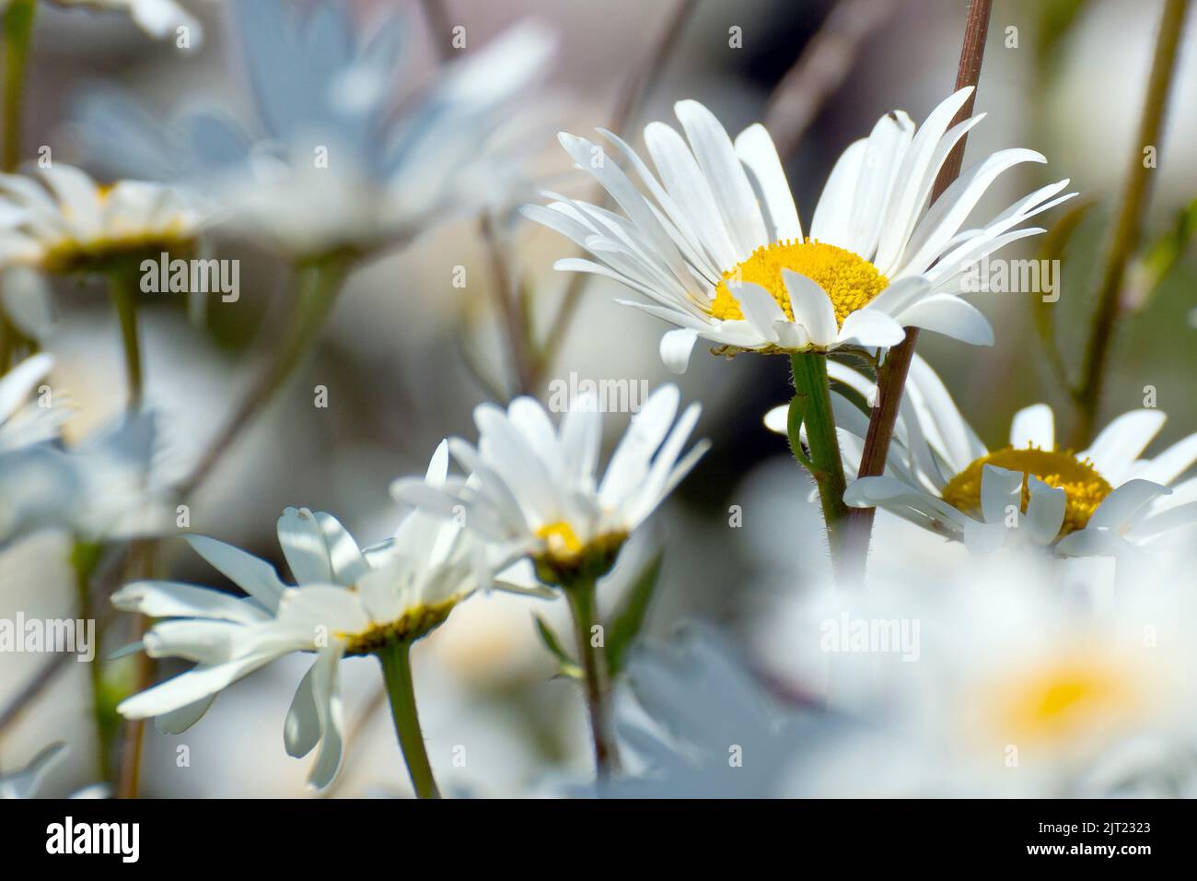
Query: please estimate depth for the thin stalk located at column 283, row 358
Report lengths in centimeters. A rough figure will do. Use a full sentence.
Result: The range from the camera to the thin stalk located at column 283, row 358 is 22 centimeters.
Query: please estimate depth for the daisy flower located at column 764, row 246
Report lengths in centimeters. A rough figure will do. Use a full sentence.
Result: The range from the camera to the daisy flower located at column 764, row 246 is 19 centimeters.
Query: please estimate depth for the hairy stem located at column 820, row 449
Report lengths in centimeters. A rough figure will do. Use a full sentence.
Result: The range from the camera to the hairy stem located at column 820, row 449 is 17 centimeters.
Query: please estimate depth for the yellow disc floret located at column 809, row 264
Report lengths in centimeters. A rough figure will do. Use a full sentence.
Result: The range from the camera to the yellow disc floret located at column 809, row 264 is 18 centimeters.
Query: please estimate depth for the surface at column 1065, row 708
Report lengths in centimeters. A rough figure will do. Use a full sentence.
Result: The range from the camera to the surface at column 1065, row 708 is 15 centimeters.
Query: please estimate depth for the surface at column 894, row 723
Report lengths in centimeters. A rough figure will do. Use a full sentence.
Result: The range from the camera to the surface at column 894, row 723 is 14 centimeters.
